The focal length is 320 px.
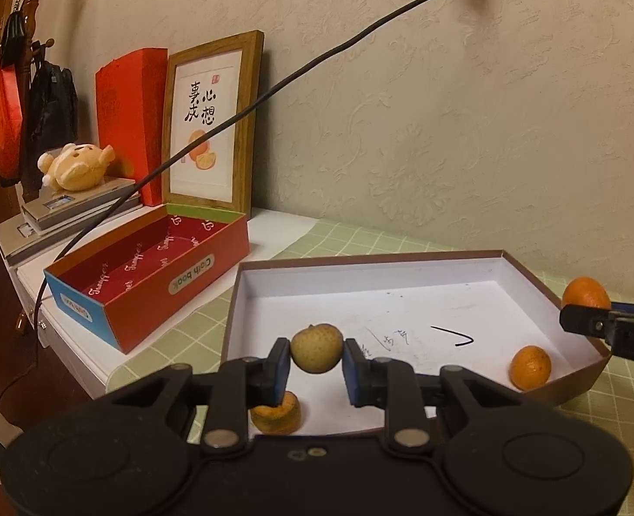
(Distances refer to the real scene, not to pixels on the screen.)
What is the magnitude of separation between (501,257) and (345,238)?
23.1 cm

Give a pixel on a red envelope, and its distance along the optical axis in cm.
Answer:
(130, 121), 59.1 cm

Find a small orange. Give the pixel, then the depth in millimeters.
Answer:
[530, 367], 211 millimeters

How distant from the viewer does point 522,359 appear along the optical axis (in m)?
0.221

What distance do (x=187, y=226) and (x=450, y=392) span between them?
18.68 inches

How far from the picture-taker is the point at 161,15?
55.6 cm

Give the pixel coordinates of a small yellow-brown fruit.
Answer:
(316, 349)

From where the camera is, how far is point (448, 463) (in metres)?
0.049

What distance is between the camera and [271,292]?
353 mm

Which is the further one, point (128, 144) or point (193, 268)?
point (128, 144)

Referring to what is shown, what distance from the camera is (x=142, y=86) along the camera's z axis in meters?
0.544

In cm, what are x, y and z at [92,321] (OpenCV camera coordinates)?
(-22.8, 6.2, 26.7)

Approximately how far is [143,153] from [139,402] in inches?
26.99

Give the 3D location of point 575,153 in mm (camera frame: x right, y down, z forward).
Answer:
(373, -155, 338)

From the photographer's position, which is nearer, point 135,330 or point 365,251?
point 135,330

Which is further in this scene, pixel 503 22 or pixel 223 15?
pixel 223 15

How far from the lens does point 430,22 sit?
14.22 inches

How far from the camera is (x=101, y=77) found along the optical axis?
1.924 ft

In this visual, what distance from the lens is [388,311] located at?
1.086ft

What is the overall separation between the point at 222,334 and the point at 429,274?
24.1 cm

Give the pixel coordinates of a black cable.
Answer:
[307, 68]

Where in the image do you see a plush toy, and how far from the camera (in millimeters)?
(76, 171), 549 millimeters

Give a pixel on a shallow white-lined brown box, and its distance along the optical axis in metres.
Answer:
(413, 263), 0.359 metres
